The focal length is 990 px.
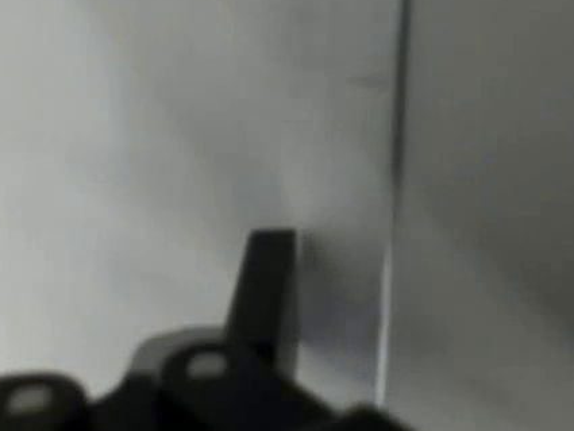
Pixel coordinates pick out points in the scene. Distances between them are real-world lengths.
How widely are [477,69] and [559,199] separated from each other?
21 millimetres

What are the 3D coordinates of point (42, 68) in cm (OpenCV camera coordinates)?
(-5.0, -3.1, 20.8)

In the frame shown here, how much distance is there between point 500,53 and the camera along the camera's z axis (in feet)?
0.416

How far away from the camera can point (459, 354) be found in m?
0.141

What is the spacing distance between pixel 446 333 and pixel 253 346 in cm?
3.0

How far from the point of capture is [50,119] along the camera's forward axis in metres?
0.209

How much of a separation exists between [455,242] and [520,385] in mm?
24

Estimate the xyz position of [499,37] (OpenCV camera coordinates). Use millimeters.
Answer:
(28, -23, 126)

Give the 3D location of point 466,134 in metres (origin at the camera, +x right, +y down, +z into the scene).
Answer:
(0.024, -0.011, 0.130)

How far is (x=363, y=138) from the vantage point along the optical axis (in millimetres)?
136

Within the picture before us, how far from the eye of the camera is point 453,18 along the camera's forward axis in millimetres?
125

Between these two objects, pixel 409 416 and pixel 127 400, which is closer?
pixel 127 400

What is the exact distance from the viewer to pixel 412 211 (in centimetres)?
13.5

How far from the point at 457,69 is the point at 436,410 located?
0.163 ft

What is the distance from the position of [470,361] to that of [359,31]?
1.94 inches

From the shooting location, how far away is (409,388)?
0.468 ft

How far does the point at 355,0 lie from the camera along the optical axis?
0.435 feet

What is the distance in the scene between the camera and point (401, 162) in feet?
0.435

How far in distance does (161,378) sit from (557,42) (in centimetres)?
6.5
